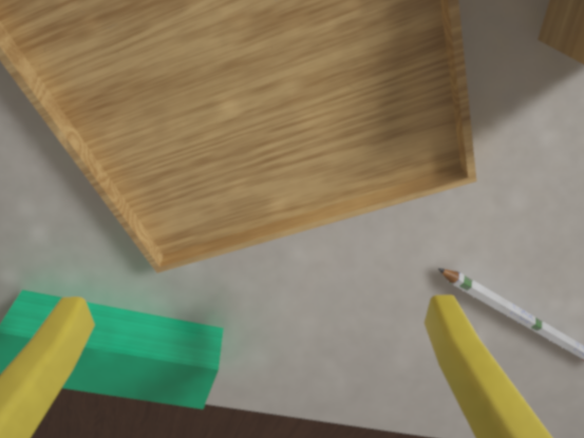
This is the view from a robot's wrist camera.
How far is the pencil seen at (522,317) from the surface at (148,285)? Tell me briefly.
Best guess: 196 mm.

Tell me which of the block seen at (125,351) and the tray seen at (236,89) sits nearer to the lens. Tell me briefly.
The tray.

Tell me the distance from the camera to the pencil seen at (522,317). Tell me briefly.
I'd estimate 230 mm.

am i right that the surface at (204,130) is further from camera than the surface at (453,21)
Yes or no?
yes

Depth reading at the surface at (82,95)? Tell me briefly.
About 154 mm from the camera.

